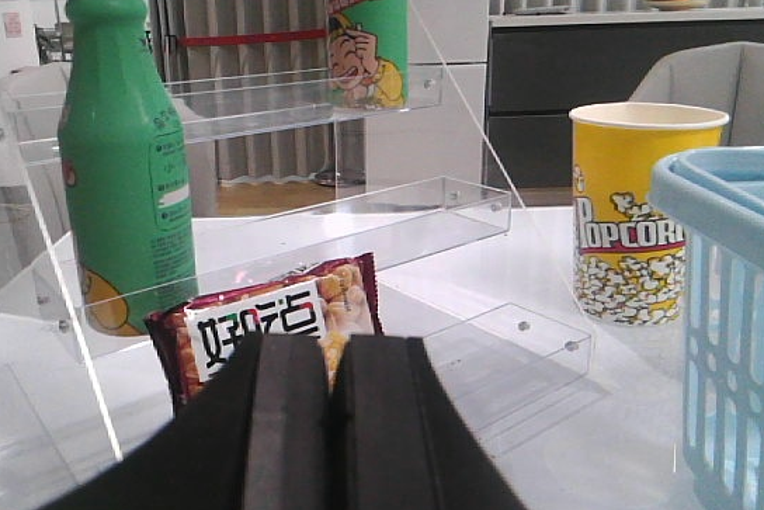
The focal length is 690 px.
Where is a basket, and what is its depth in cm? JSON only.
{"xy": [733, 344], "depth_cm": 33.3}
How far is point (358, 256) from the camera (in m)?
0.42
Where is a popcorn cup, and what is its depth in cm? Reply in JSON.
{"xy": [635, 210], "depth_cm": 55.7}
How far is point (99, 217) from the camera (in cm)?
36.5
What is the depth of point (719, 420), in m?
0.36
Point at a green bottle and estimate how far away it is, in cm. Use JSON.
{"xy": [124, 160], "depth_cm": 35.5}
